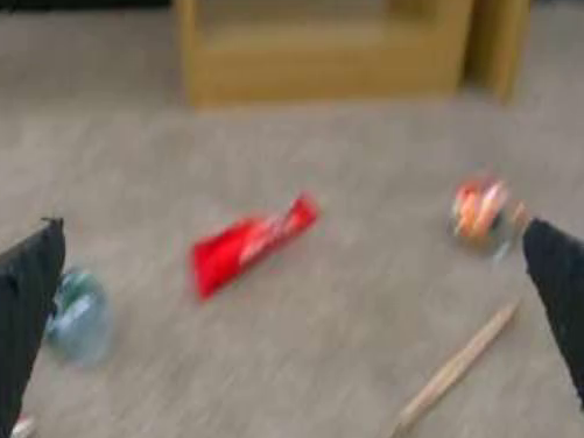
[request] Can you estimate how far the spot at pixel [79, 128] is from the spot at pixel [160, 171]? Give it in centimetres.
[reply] Around 21.3 centimetres.
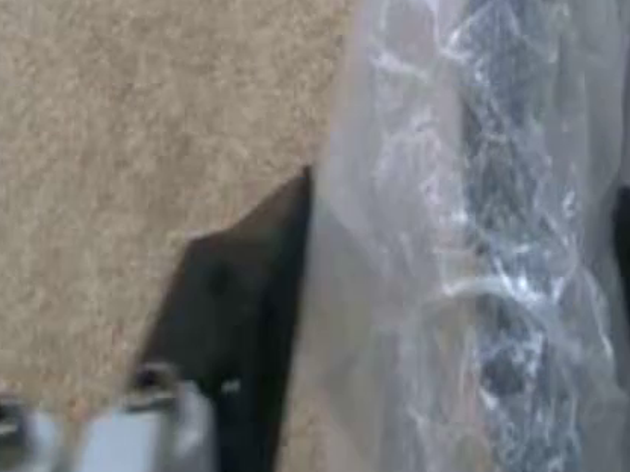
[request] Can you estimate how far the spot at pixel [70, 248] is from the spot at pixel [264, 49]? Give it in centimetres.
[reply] Around 12.8 centimetres.
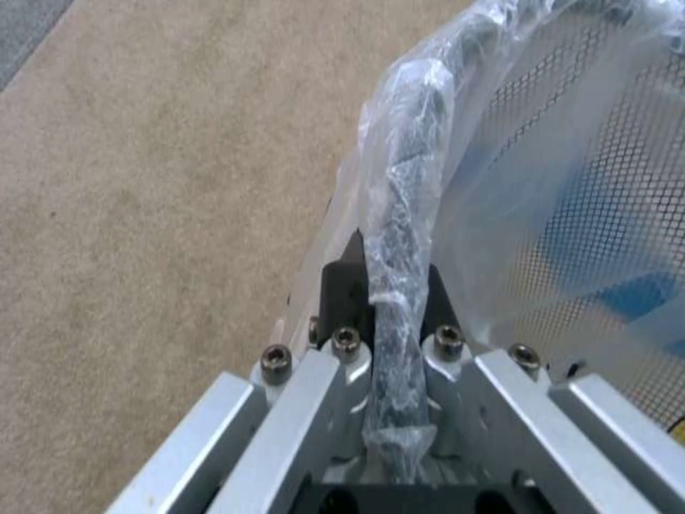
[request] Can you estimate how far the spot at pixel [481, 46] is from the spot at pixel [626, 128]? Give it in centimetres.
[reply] Around 10.0 centimetres.
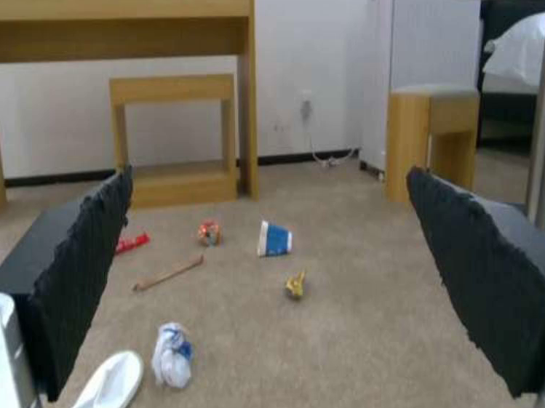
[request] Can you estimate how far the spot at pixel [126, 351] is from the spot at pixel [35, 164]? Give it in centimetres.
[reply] Around 174.8 centimetres.
